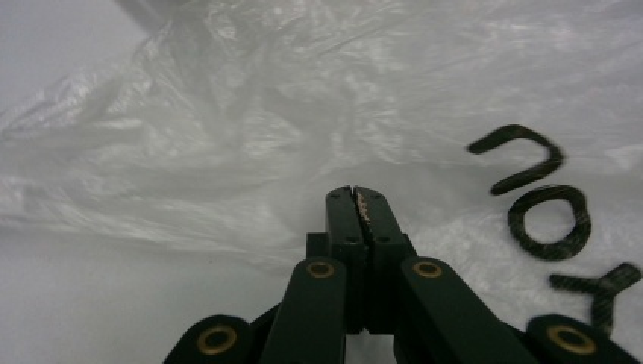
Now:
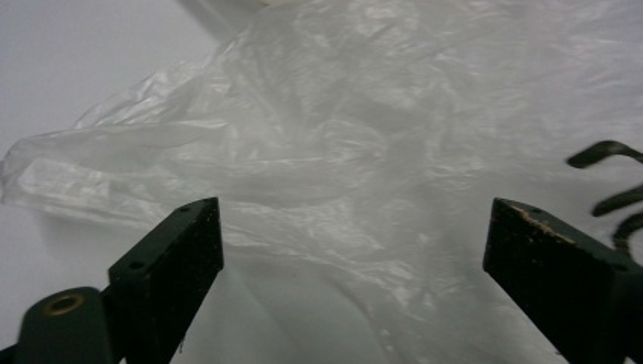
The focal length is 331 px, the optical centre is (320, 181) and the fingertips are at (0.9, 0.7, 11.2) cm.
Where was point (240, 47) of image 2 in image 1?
[158, 45]
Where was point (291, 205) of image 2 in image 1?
[210, 199]
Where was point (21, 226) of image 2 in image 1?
out of view
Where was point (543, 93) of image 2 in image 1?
[449, 81]
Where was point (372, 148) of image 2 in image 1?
[284, 141]
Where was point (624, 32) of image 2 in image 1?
[537, 17]
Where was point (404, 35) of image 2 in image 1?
[310, 28]
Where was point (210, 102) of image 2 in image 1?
[129, 101]
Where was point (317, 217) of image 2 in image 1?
[234, 209]
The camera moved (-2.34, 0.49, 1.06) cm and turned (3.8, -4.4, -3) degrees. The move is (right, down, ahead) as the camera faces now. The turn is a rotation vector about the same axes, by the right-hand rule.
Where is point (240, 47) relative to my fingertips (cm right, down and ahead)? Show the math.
In image 1: (158, 45)
Lens distortion: small
Without the rotation = (158, 45) rotated by (-3.8, 4.4, 3) degrees = (198, 67)
Shift in x = 198 − 240 = -42 px
Pixels from centre = 198 − 320 = -122 px
Depth = (focal length × move right − pixels from centre × move ahead) / shift = (331 × (-2.34) − (-122) × 1.06) / (-42) = (-774.54 − (-129.32)) / (-42) = -645.22 / (-42) = 15.4 cm
Right of the camera = (x − centre x) × depth / focal length = (240 − 320) × 15.4 / 331 = -3.7 cm
Down from the camera = (y − centre y) × depth / focal length = (47 − 181) × 15.4 / 331 = -6.2 cm
Offset = (right, down, depth) − fingertips = (-3.7, -6.2, 15.4) − (0.9, 0.7, 11.2) = (-4.6, -6.9, 4.2) cm
Is that point where the fingertips would close? no
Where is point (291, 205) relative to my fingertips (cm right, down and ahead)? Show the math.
In image 1: (210, 199)
Lens distortion: small
Without the rotation = (210, 199) rotated by (-3.8, 4.4, 3) degrees = (236, 215)
Shift in x = 236 − 291 = -55 px
Pixels from centre = 236 − 320 = -84 px
Depth = (focal length × move right − pixels from centre × move ahead) / shift = (331 × (-2.34) − (-84) × 1.06) / (-55) = (-774.54 − (-89.04)) / (-55) = -685.5 / (-55) = 12.5 cm
Right of the camera = (x − centre x) × depth / focal length = (291 − 320) × 12.5 / 331 = -1.1 cm
Down from the camera = (y − centre y) × depth / focal length = (205 − 181) × 12.5 / 331 = 0.9 cm
Offset = (right, down, depth) − fingertips = (-1.1, 0.9, 12.5) − (0.9, 0.7, 11.2) = (-2.0, 0.2, 1.3) cm
Is that point where the fingertips would close? maybe
